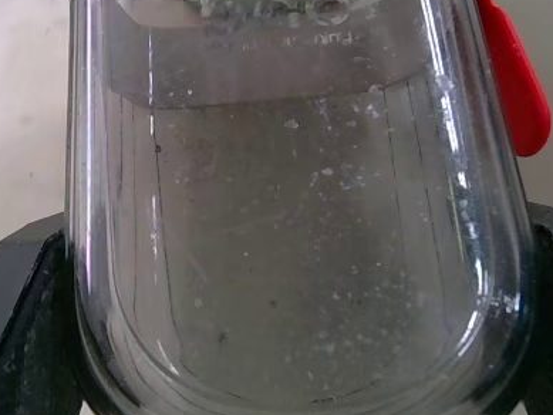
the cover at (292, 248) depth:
7.8 cm
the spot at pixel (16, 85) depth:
14.1 cm
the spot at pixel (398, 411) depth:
7.3 cm
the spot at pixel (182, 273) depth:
7.6 cm
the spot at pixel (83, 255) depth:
7.6 cm
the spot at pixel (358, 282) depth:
7.6 cm
